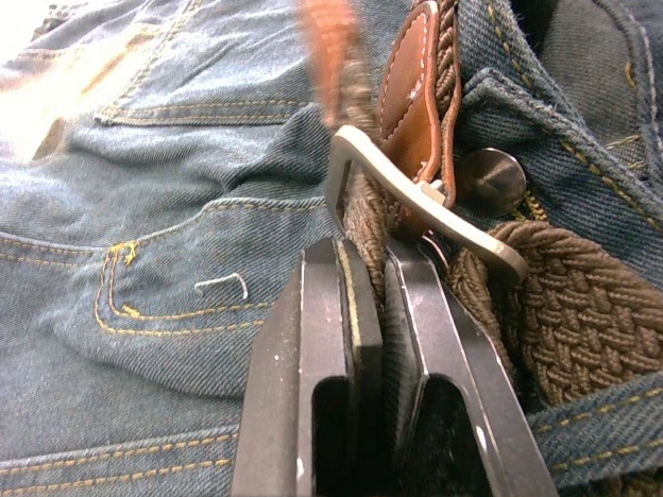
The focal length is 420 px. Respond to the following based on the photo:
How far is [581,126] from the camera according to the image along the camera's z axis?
0.091 meters

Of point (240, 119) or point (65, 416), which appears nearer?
point (65, 416)

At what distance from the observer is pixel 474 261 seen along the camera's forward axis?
0.077m

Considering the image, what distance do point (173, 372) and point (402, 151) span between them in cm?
9.0

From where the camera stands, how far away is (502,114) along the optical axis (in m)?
0.093

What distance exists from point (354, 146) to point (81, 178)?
181mm

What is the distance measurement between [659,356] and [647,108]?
2.54 inches

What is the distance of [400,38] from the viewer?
0.100m

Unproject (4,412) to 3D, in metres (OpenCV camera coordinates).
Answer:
(-0.114, 0.057, 0.143)

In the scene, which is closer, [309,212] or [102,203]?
[309,212]

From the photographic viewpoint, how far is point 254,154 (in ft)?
0.532

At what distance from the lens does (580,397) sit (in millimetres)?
73

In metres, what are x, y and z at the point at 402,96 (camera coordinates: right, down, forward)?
(0.016, -0.034, 0.092)

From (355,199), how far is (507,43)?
0.160 ft

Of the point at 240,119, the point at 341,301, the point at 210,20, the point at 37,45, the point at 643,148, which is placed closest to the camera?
the point at 341,301

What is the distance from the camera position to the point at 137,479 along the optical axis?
0.108 m

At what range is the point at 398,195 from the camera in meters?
0.075
